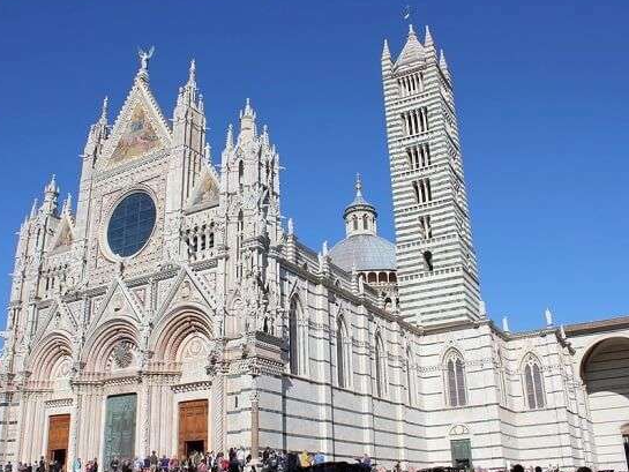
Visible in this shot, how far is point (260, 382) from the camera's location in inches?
1070

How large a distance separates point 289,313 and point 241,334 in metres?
3.75

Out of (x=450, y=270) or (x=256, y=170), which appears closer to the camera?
(x=256, y=170)

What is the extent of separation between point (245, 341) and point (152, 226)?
9522 millimetres

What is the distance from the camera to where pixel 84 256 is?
3524 cm

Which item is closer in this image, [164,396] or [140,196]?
[164,396]

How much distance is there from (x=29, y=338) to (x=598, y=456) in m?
35.4

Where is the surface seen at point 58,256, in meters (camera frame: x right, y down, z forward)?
(-13.29, 1.08, 36.71)

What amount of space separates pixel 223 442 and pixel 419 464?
51.6 feet

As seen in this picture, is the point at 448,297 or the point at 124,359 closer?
the point at 124,359

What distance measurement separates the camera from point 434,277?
42406mm

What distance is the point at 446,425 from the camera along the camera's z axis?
39.8 meters

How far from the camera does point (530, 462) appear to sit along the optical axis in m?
40.4

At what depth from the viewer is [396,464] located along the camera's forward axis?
118ft

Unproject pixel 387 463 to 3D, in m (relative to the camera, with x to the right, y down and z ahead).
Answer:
(3.71, 11.58, 36.04)

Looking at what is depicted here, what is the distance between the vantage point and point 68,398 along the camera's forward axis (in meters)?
33.2

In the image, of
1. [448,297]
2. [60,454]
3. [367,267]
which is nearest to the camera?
[60,454]

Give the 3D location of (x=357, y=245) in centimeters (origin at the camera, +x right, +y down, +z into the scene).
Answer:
(339, 73, 5625)

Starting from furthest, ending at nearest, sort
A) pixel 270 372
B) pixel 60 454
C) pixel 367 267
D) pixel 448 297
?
pixel 367 267 > pixel 448 297 > pixel 60 454 > pixel 270 372

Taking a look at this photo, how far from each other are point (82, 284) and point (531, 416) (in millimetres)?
26025

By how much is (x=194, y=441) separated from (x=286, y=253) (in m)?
9.24

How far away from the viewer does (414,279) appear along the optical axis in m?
43.1

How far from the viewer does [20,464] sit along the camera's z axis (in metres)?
32.3
